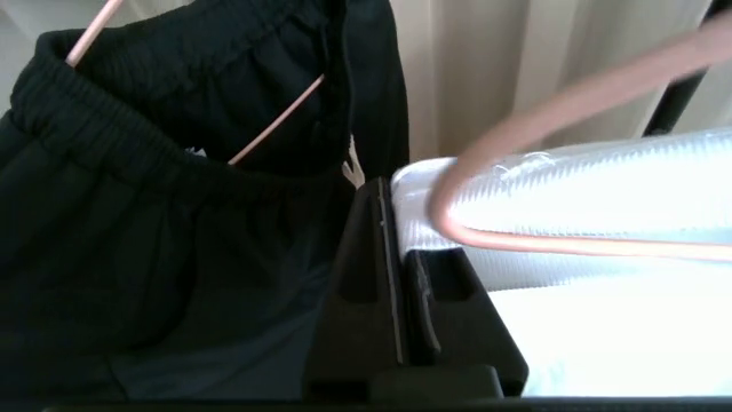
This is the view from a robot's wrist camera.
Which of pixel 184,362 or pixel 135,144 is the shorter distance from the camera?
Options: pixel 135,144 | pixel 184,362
pixel 135,144
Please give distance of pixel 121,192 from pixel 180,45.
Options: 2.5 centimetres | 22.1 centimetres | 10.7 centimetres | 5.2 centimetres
10.7 centimetres
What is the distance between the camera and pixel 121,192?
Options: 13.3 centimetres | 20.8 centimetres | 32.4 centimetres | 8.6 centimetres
20.8 centimetres
